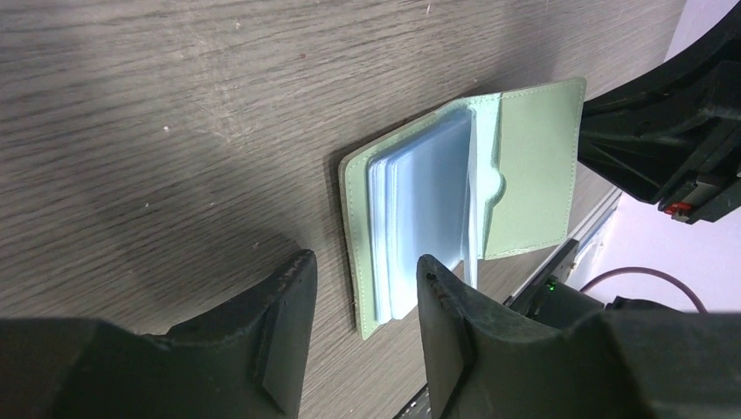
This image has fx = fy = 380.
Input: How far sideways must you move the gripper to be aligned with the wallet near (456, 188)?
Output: right by 5 cm
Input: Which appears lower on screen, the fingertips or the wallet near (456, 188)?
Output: the fingertips
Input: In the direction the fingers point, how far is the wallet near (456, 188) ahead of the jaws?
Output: 5 cm
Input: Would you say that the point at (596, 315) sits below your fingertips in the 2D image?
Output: yes
